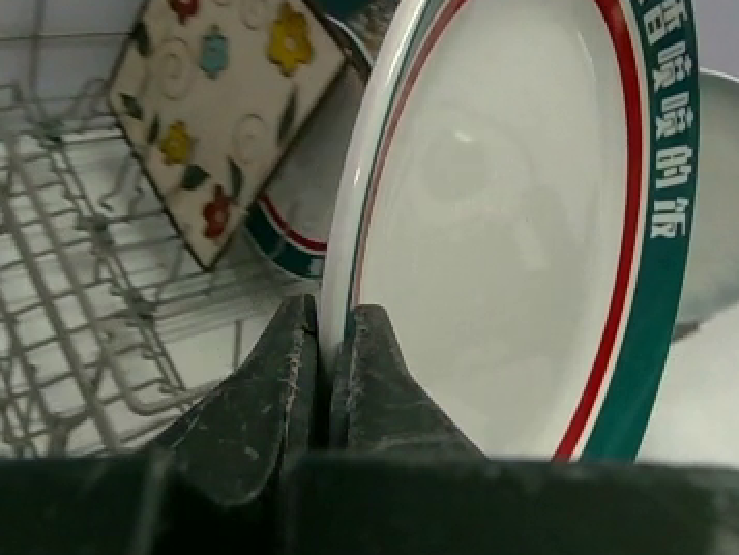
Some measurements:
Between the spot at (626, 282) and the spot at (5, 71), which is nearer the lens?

the spot at (626, 282)

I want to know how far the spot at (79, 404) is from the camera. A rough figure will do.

21 inches

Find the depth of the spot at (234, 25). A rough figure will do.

23 inches

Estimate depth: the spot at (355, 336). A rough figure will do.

5 inches

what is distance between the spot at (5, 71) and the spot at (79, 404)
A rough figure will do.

11 inches

